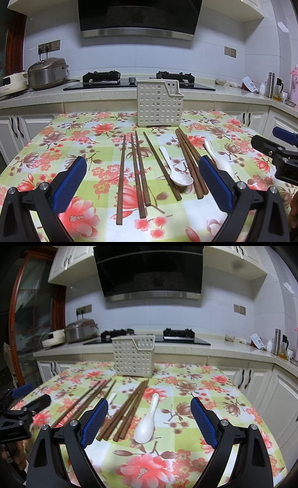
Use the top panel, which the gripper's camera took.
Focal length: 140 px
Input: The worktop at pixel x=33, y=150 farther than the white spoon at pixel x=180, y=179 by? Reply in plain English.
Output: From the viewpoint, the worktop at pixel x=33, y=150 is farther than the white spoon at pixel x=180, y=179 by approximately 4.6 centimeters.
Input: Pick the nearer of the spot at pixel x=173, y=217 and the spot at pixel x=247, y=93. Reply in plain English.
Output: In the depth comparison of the spot at pixel x=173, y=217 and the spot at pixel x=247, y=93, the closer one is the spot at pixel x=173, y=217.
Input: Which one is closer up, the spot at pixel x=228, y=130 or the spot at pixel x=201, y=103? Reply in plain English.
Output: The nearer to the camera, of the spot at pixel x=228, y=130 and the spot at pixel x=201, y=103, is the spot at pixel x=228, y=130.
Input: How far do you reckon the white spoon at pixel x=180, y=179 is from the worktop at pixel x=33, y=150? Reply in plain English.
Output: The straight-line distance between the white spoon at pixel x=180, y=179 and the worktop at pixel x=33, y=150 is 36.4 centimeters.
